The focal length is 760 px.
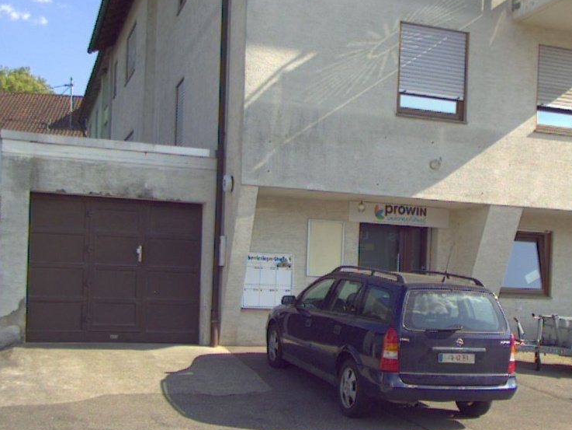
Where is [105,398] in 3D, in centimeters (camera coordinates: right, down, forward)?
(-189, 184, 784)

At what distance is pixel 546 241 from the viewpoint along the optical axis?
45.4 feet

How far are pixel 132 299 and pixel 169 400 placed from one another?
3972 mm

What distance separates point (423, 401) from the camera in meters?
8.63

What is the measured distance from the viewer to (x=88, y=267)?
1144 cm

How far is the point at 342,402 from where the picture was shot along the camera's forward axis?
7905 mm

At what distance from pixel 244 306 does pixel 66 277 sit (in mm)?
2736

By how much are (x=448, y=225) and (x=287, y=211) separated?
2.94 meters

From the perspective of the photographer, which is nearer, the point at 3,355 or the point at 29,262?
the point at 3,355

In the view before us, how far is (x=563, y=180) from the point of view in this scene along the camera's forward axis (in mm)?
12838

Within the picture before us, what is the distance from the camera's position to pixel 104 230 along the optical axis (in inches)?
453

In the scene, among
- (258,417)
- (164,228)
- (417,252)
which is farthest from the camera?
(417,252)

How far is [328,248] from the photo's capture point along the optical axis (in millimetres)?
12447

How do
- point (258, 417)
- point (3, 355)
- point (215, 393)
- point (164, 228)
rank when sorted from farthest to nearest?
point (164, 228) → point (3, 355) → point (215, 393) → point (258, 417)

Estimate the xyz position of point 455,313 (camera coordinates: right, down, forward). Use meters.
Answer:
(1.90, 1.07, 8.54)

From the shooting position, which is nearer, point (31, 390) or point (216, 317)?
point (31, 390)

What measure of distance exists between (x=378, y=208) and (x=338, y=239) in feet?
2.88

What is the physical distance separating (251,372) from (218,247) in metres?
2.47

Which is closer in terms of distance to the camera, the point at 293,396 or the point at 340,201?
the point at 293,396

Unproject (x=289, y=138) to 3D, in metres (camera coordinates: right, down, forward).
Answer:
(0.04, -1.05, 11.22)

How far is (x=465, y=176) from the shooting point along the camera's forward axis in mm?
12180

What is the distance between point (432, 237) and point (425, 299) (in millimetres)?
4759

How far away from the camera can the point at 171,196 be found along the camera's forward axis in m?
11.9
